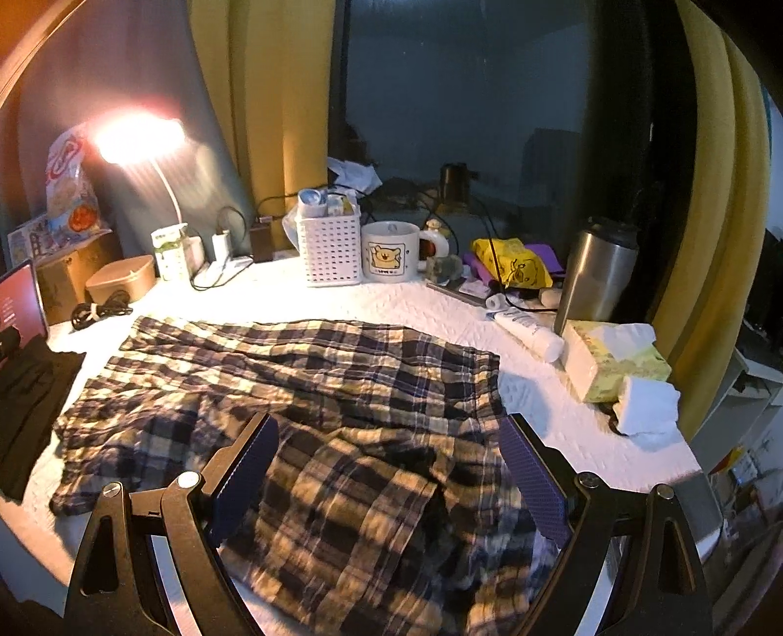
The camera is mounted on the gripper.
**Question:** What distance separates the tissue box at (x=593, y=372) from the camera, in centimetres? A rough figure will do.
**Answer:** 24 cm.

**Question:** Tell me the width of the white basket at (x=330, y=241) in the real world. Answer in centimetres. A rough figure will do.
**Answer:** 9 cm.

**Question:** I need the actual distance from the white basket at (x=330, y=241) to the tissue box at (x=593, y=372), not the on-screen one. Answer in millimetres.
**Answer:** 386 mm.

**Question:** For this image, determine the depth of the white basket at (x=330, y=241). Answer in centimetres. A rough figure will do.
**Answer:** 43 cm.

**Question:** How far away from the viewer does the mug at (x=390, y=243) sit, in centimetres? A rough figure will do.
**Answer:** 45 cm.

